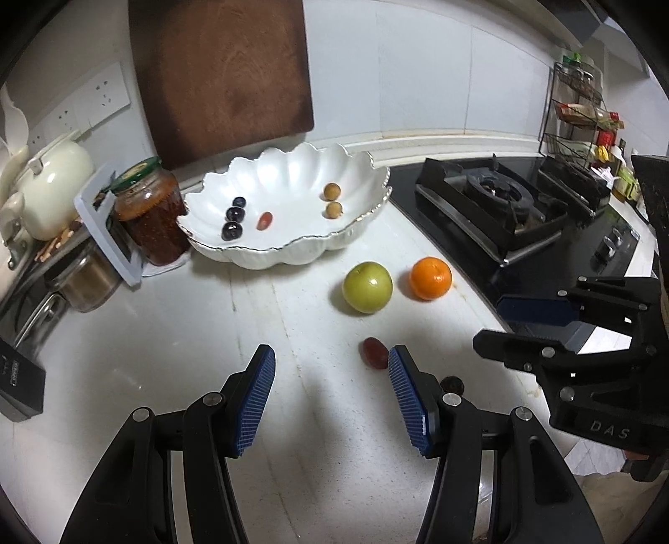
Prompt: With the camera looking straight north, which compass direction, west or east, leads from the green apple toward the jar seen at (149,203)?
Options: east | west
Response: west

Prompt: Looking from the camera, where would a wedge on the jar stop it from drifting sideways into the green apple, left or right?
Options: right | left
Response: right

